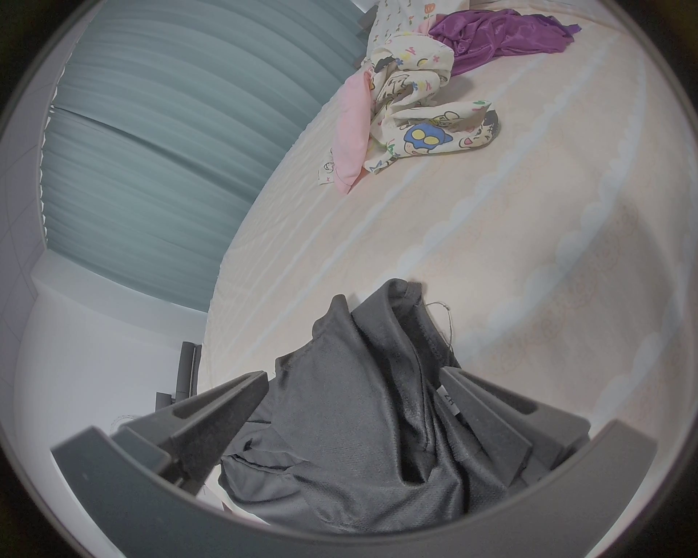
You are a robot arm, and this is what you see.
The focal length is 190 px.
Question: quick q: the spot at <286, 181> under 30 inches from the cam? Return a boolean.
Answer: true

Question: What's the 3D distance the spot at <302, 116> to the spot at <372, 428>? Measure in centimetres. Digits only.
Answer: 155.3

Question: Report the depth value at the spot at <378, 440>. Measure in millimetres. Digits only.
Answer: 105

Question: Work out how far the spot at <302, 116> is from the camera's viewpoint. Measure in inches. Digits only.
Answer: 40.1

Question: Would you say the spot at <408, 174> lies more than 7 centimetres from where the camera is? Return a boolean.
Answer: true

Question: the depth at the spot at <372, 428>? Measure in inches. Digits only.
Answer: 4.5

